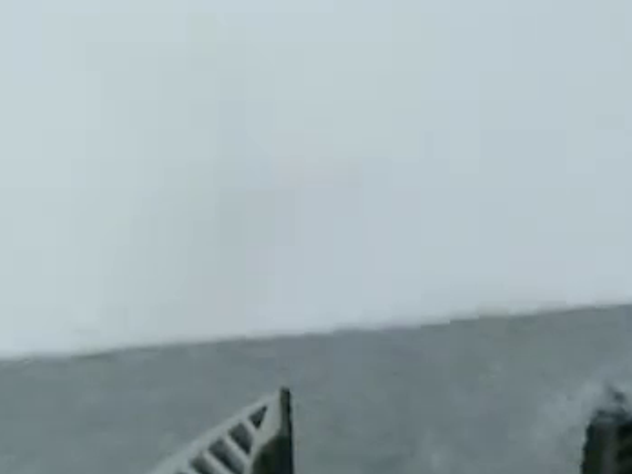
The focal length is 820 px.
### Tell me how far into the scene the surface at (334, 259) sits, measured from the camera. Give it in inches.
Roughly 18.7 in

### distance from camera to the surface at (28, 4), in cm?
Roughly 33.8 cm

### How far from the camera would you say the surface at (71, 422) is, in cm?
Roughly 43.4 cm

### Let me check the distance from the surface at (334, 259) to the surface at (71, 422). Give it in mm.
Roughly 167 mm

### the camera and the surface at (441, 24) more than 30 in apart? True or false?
False

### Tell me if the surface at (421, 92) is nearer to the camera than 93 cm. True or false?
True

